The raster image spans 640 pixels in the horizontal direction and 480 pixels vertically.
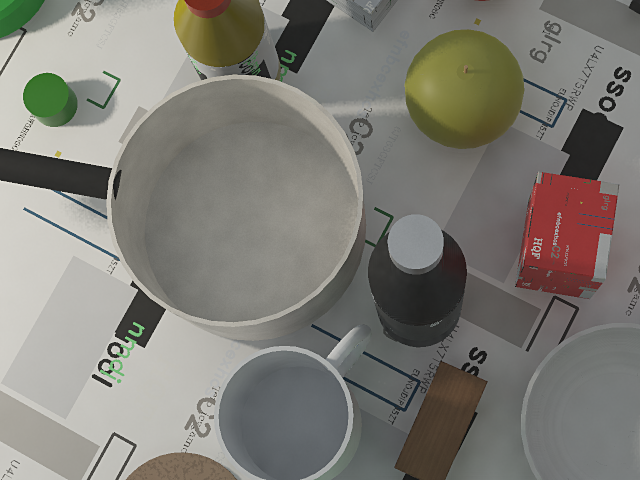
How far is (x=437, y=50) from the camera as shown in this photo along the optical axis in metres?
0.874

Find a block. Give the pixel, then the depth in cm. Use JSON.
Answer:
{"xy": [441, 423], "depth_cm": 85.4}

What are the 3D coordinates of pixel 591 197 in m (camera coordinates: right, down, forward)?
(0.176, -0.028, 0.830)

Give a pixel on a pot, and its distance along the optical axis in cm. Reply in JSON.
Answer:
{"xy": [227, 205], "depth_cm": 93.3}

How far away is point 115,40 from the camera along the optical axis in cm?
97.0

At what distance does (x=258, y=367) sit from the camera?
2.792ft

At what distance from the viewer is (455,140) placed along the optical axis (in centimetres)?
88.3

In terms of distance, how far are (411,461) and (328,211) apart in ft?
0.630

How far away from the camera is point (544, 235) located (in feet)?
2.714

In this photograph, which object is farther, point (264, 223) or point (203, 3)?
point (264, 223)

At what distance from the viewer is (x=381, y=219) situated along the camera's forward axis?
3.036 feet

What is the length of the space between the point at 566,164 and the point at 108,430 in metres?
0.380

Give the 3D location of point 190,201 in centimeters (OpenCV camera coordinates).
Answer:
(-9.5, -2.8, 93.6)

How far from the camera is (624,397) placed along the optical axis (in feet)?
2.894

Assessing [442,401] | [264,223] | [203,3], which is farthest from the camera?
[264,223]

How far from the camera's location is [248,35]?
83.8 cm

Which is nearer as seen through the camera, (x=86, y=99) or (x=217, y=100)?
(x=217, y=100)

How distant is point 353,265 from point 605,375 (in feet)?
0.625

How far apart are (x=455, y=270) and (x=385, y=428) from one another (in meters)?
0.185
